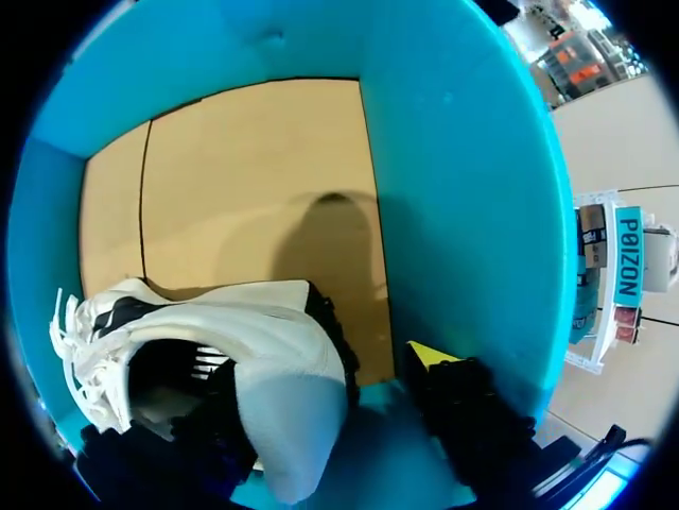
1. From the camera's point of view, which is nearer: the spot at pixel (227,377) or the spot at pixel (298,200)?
The spot at pixel (227,377)
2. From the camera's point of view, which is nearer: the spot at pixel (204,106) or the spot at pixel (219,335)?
The spot at pixel (219,335)
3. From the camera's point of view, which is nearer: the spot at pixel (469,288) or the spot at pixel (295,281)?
The spot at pixel (469,288)
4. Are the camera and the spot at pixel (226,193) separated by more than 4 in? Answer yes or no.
Yes
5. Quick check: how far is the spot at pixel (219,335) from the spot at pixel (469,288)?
4.1 in
